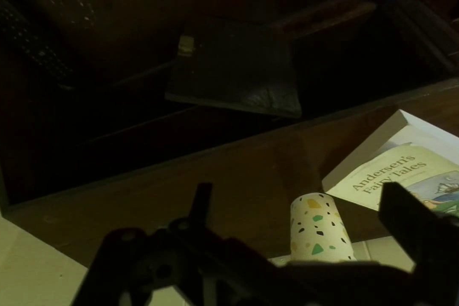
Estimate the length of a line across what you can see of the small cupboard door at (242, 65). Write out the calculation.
Actual size ≈ 15.0 cm
Edges: (177, 56), (296, 73)
Size in pixels = √((296 − 177)² + (73 − 56)²) = 120 px
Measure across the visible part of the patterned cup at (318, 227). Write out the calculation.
Actual size ≈ 6.4 cm
Edges: (290, 227), (344, 227)
Size in pixels = 344 − 290 = 54 px
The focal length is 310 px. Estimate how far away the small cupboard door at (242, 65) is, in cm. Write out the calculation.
Distance = focal length × actual size / size in pixels = 310 × 15.0 / 120 = 38.8 cm
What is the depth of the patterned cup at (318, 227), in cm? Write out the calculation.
Distance = focal length × actual size / size in pixels = 310 × 6.4 / 54 = 36.7 cm
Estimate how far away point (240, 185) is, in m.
0.395
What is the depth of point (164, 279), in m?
0.115
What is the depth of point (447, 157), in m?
0.307
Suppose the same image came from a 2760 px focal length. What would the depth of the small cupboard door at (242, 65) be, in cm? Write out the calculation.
Distance = focal length × actual size / size in pixels = 2760 × 15.0 / 120 = 345.0 cm
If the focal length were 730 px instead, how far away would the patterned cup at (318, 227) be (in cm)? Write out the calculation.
Distance = focal length × actual size / size in pixels = 730 × 6.4 / 54 = 86.5 cm
